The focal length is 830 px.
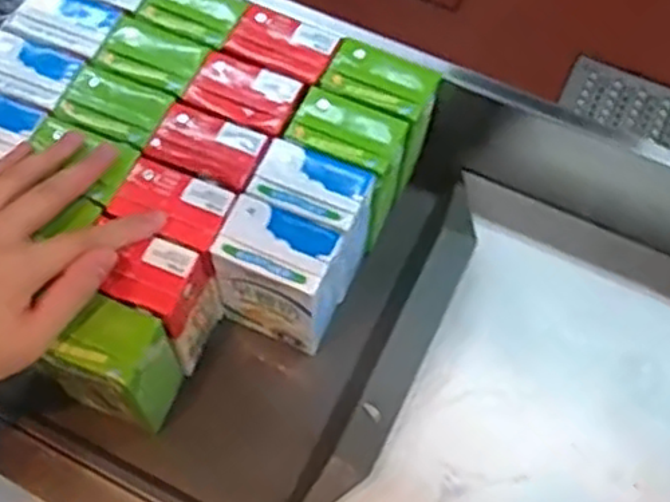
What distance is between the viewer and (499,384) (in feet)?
1.75

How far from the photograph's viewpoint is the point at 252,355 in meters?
0.53

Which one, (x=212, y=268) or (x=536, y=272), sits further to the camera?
(x=536, y=272)

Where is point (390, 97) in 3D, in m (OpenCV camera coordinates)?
(0.032, -0.091, 0.493)

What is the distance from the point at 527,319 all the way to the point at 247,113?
22.5 centimetres

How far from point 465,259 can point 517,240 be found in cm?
5.1

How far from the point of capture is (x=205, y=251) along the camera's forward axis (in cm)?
44.9

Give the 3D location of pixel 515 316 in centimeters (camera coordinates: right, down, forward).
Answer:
(11.6, 4.3, 54.9)

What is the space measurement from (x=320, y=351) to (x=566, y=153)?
207 mm

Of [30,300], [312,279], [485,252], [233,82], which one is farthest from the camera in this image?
[485,252]

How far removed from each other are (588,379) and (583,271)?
0.07 metres

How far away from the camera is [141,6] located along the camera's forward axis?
51.1 cm

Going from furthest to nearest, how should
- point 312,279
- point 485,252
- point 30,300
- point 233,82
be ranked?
1. point 485,252
2. point 233,82
3. point 312,279
4. point 30,300

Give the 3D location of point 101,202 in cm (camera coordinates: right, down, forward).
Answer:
(-13.1, -2.7, 45.8)

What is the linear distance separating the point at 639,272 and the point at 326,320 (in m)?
0.22

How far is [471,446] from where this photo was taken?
1.684ft

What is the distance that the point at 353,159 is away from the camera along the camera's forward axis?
0.48 meters

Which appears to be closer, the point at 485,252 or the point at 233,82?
the point at 233,82

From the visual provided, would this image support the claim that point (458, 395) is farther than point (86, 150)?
Yes

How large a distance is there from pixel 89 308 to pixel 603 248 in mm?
357

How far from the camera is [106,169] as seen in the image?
46.0cm

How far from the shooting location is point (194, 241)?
0.45 metres

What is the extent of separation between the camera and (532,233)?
1.926 ft
